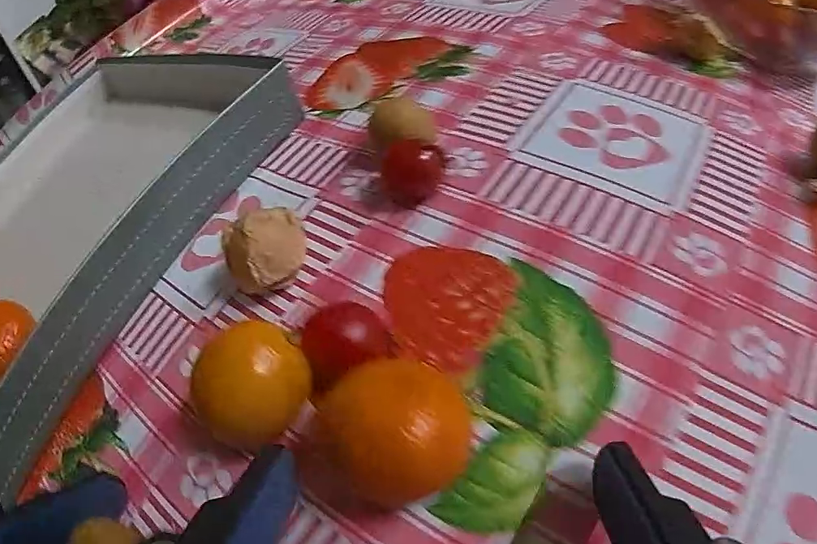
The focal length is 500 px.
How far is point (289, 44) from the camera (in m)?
0.283
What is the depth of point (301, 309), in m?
0.165
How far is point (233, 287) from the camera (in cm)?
17.5
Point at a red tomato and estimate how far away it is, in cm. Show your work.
Location: (344, 334)
Edge pixels: (307, 358), (378, 318)
Apparent size = sqrt((378 - 307)^2 + (358 - 318)^2) = 81 px
True size: about 2.3 cm
Depth = focal length * true size / apparent size = 500 * 2.3 / 81 = 14.2 cm
